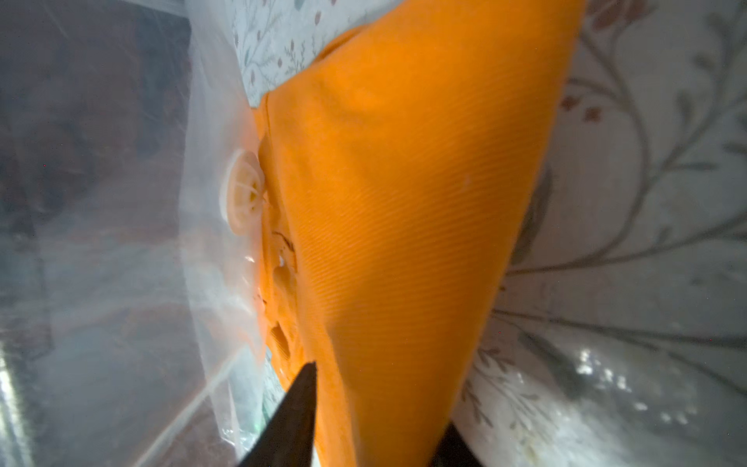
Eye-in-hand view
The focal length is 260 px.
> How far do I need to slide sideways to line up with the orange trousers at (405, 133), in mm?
14 millimeters to the right
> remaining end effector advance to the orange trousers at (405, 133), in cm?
2.7 centimeters
